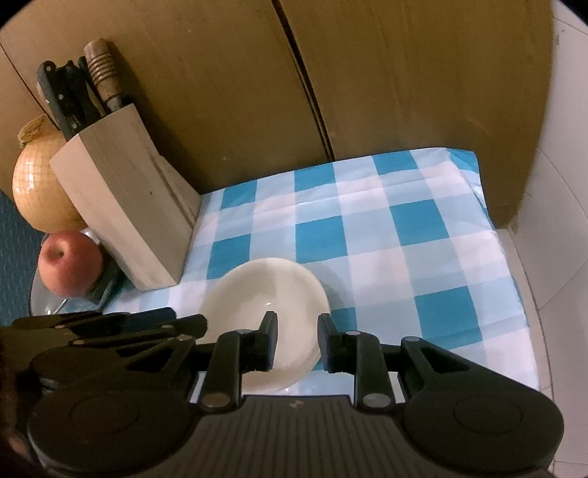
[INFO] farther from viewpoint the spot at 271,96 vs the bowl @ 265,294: The spot at 271,96
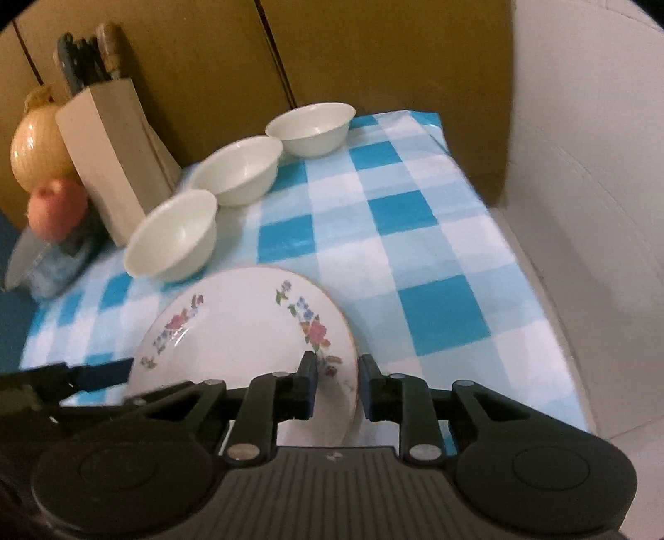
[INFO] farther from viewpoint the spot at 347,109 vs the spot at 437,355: The spot at 347,109
